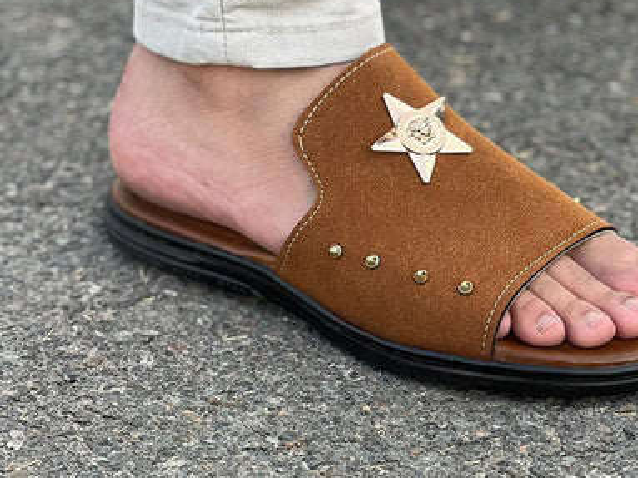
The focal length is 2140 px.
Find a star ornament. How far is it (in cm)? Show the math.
Pixel: (420, 135)
Endpoints: (383, 99), (467, 154)
Size in pixels = sqrt((467 - 383)^2 + (154 - 99)^2) = 100 px
Actual size: about 4.4 cm
Depth = focal length * actual size / size in pixels = 2140 * 4.4 / 100 = 94.2 cm
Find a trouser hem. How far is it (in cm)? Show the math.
Pixel: (257, 40)
Endpoints: (137, 40), (383, 40)
Size in pixels = 383 - 137 = 246 px
Actual size: about 10.9 cm
Depth = focal length * actual size / size in pixels = 2140 * 10.9 / 246 = 94.8 cm
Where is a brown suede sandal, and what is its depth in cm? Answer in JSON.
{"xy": [415, 247], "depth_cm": 92.9}
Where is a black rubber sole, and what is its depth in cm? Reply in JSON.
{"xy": [393, 352], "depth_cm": 93.0}
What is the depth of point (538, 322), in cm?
91.1
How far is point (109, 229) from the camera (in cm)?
102.1
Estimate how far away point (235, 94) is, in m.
0.964
